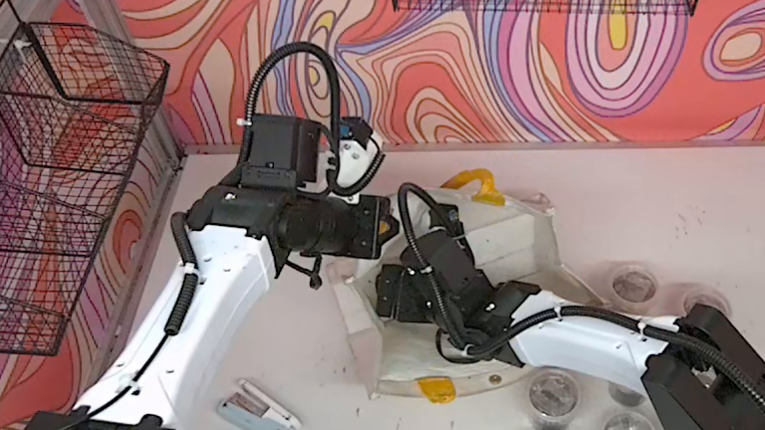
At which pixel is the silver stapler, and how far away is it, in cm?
(253, 412), 90.5 cm
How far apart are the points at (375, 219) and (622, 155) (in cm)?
61.7
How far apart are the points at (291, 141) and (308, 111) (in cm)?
56.9
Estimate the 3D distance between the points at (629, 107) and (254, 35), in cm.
60.2
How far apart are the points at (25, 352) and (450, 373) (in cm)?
42.9
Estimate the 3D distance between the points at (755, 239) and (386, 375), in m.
0.607
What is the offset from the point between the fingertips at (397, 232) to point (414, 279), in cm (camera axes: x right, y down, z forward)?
2.7, 4.8, -7.2
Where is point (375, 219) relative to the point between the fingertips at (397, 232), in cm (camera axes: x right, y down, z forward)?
-1.0, -1.5, -10.7
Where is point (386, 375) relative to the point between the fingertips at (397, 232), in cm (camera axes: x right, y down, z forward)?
-1.1, 16.4, -1.2
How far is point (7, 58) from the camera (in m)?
0.789
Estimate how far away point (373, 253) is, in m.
0.737
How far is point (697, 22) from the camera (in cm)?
110.2
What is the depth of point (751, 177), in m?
1.256
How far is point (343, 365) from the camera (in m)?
0.966
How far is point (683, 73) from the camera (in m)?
1.159
